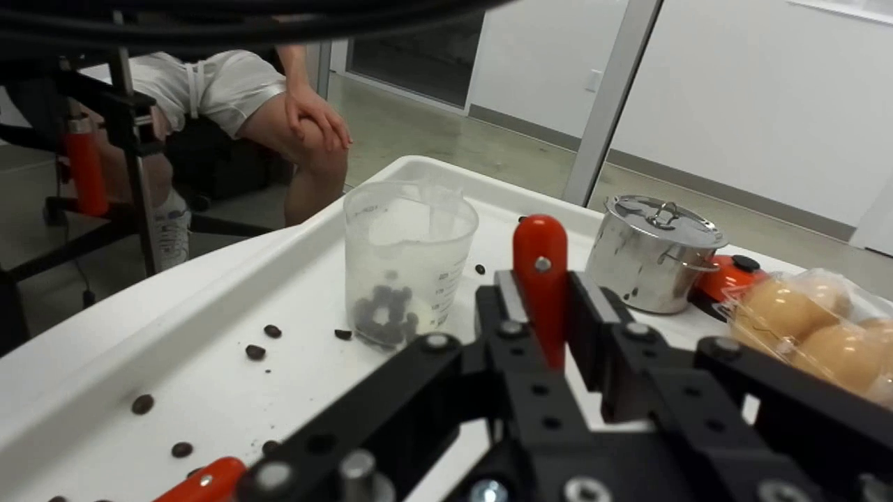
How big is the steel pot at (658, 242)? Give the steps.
Real span ~ 9.0 cm
Edges: (596, 237), (709, 272)
Apparent span = sqrt((709 - 596)**2 + (272 - 237)**2) = 118 px
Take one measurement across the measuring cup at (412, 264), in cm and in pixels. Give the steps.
Real span ~ 6.9 cm
Edges: (346, 264), (463, 264)
Apparent span = 463 - 346 = 117 px
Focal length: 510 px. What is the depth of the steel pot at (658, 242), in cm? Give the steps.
Distance = focal length * real span / apparent span = 510 * 9.0 / 118 = 38.9 cm
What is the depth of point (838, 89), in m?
2.341
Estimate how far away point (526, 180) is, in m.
2.422
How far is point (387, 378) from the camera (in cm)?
10.7
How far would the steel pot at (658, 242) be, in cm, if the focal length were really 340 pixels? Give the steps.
Distance = focal length * real span / apparent span = 340 * 9.0 / 118 = 25.9 cm
